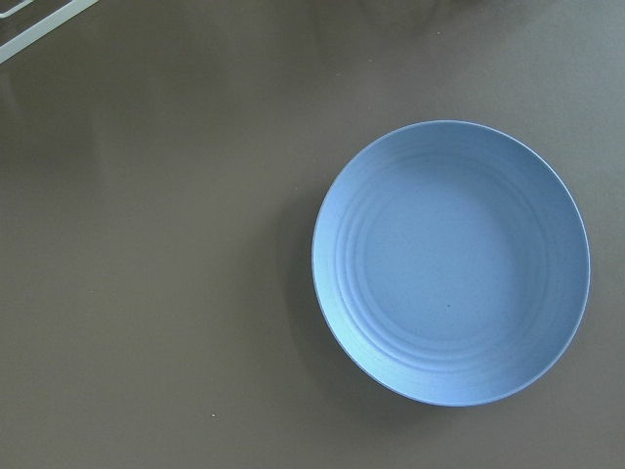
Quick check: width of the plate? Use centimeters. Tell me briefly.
The plate: about 22.6 cm.
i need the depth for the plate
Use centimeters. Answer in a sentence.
It's roughly 38.3 cm from the lens.
